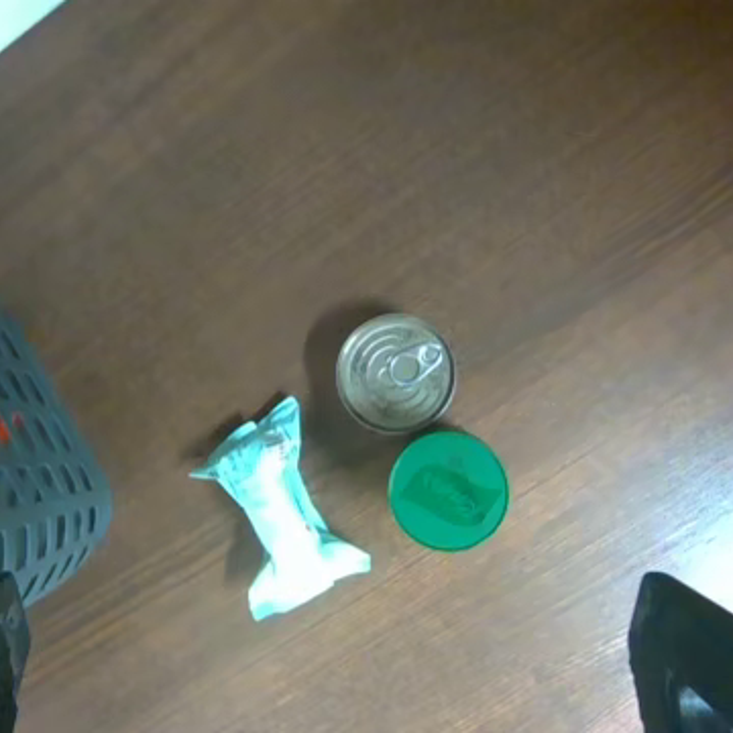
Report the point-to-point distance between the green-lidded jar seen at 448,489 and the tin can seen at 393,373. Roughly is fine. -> 9 cm
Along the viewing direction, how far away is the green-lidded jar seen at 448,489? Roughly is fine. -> 36 cm
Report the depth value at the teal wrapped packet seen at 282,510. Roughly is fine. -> 42 cm
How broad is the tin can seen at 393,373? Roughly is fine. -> 7 cm
